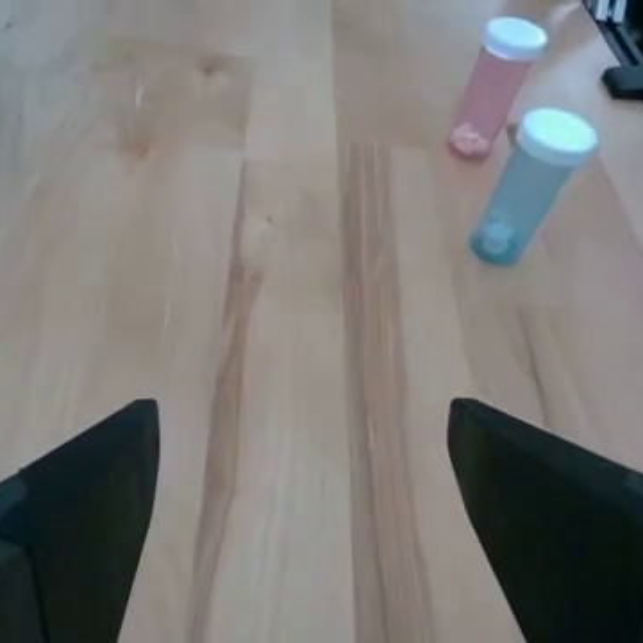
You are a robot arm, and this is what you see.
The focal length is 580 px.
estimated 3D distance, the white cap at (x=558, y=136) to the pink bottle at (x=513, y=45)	6.8 cm
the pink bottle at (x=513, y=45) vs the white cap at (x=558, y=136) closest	the white cap
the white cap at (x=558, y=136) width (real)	2.6 cm
